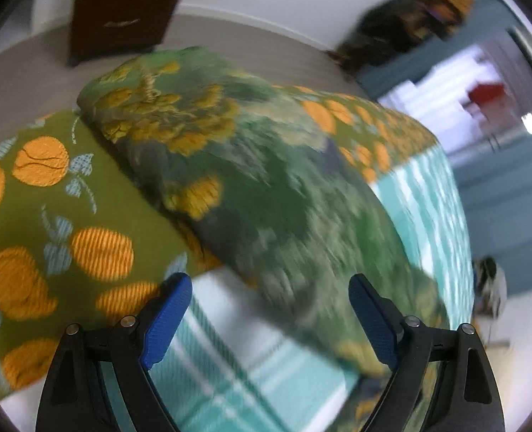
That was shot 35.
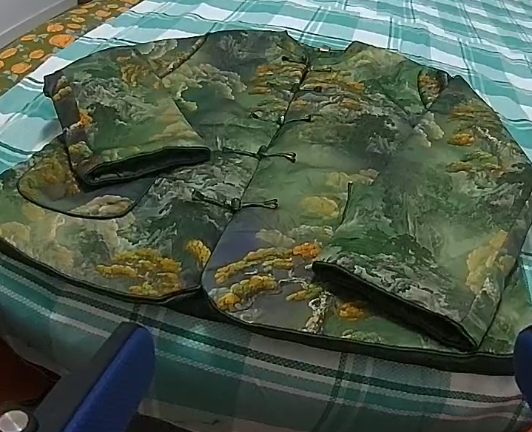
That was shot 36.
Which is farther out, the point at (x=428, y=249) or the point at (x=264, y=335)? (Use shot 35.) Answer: The point at (x=428, y=249) is further.
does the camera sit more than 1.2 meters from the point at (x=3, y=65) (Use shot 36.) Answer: No.
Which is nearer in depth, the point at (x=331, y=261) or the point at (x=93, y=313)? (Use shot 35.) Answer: Closer: the point at (x=93, y=313)
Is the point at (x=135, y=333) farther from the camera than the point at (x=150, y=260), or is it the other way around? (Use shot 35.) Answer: The point at (x=150, y=260), by depth.
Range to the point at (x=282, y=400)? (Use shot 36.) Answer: 0.353 meters or so.
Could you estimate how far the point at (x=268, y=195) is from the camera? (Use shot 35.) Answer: Roughly 0.129 meters.
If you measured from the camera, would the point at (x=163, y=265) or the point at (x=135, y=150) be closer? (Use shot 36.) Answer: The point at (x=163, y=265) is closer.
